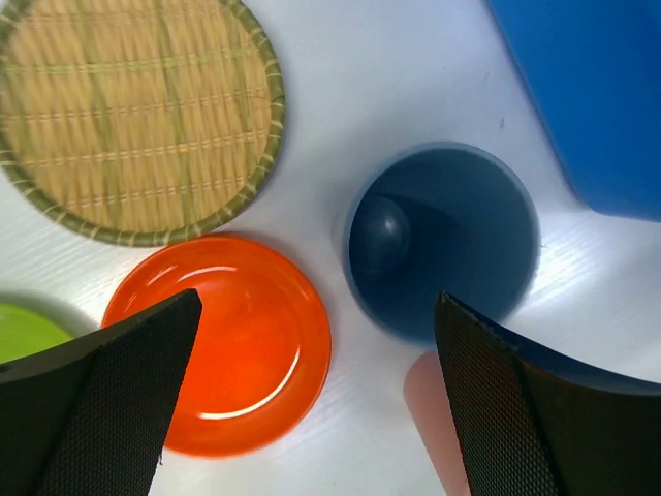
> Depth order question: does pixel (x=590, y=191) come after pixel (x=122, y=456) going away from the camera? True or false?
true
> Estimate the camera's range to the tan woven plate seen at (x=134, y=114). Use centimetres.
roughly 25.8 centimetres
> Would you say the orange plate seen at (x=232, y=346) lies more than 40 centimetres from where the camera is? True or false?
false
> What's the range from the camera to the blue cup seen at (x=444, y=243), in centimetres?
roughly 24.6 centimetres
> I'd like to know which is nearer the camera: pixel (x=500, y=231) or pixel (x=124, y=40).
pixel (x=500, y=231)
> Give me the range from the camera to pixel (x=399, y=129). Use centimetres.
roughly 29.0 centimetres
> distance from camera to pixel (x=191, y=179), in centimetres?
roughly 26.2 centimetres
